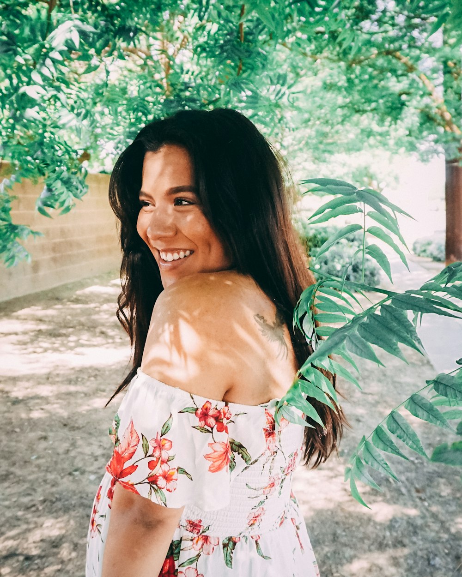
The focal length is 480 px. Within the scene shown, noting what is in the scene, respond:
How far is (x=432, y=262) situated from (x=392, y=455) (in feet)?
38.2

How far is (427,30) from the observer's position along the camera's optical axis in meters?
5.82

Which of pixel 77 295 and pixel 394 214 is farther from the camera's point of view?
pixel 77 295

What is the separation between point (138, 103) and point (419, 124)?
8141 mm

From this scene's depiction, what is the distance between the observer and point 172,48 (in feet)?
13.6

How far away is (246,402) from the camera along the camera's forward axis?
1197 mm

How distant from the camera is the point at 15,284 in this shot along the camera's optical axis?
9016mm

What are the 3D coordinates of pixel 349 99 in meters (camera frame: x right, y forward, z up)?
(2.23, 9.04, 3.56)

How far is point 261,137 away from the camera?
148 cm

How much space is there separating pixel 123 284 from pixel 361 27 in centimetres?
432

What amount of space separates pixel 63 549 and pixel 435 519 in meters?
2.48

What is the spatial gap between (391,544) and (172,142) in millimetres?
2940

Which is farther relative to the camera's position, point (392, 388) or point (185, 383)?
point (392, 388)

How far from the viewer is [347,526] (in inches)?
130

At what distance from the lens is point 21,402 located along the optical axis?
489 centimetres

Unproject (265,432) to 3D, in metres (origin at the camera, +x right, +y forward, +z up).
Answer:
(0.09, 1.25, -0.37)

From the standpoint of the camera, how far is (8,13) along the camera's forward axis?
2.02 m

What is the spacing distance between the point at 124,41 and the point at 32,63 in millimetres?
557

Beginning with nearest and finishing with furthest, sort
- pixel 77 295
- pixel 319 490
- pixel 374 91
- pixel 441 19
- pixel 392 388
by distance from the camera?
pixel 441 19 → pixel 319 490 → pixel 392 388 → pixel 374 91 → pixel 77 295

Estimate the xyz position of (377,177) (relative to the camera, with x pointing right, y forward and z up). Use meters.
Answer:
(5.91, 19.42, 4.46)

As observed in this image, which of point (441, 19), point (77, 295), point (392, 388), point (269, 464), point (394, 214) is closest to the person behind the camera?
point (394, 214)

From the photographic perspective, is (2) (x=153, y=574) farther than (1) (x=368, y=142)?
No

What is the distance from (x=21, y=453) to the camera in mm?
4016
